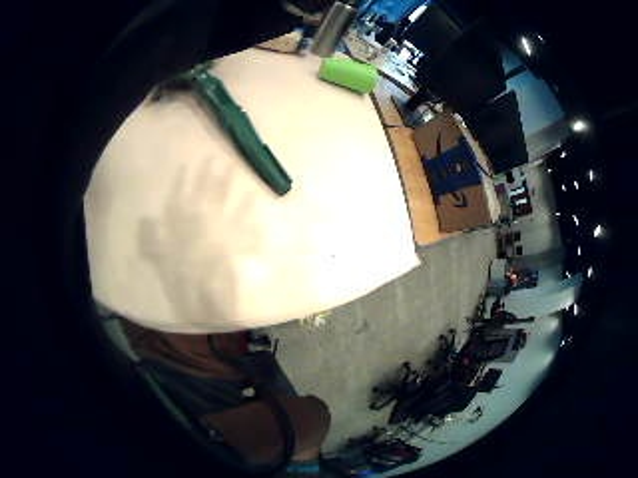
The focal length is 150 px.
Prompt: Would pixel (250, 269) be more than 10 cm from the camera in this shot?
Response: yes

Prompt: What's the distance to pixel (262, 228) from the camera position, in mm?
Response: 197 mm

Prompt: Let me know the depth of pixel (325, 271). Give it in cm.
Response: 22.9 cm

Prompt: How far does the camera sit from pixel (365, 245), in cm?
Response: 25.9 cm

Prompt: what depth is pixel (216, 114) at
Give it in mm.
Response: 158 mm

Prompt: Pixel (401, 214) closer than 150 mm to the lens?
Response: no

